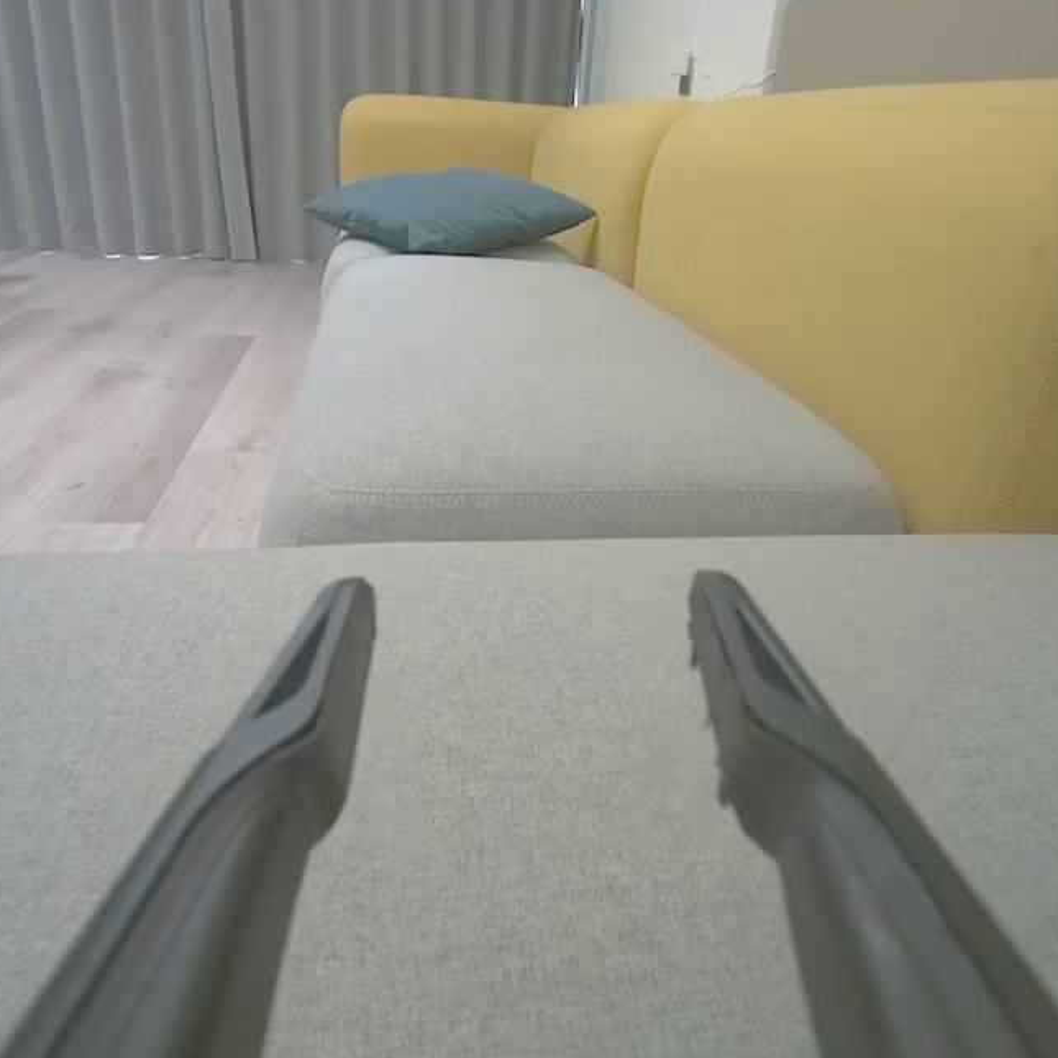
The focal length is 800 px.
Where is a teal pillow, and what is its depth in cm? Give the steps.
Location: (465, 210)
Opposite edges: (307, 211), (592, 211)
Size in the image = 592 - 307 = 285 px
True size ≈ 64.6 cm
Depth = focal length * true size / size in the image = 800 * 64.6 / 285 = 181.3 cm
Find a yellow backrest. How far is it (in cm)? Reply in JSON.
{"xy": [1032, 268], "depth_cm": 62.6}
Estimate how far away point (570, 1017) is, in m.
0.22
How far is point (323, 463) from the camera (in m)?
0.66
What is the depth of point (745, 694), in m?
0.08
